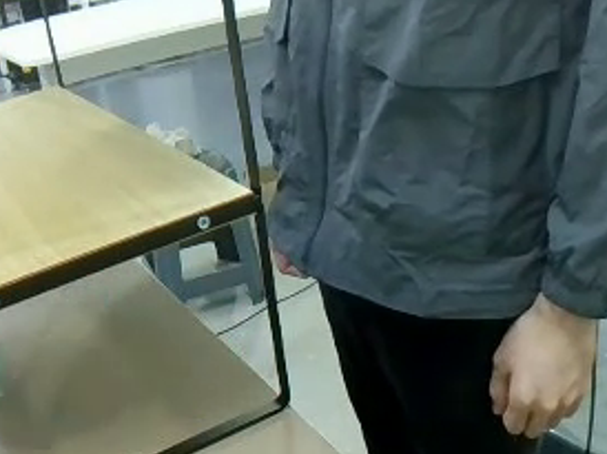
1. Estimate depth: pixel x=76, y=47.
~180.0 centimetres
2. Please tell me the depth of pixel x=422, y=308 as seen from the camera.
~66.5 centimetres
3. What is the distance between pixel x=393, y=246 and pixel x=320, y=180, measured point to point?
~10.7 centimetres
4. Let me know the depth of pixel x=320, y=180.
~73.1 centimetres
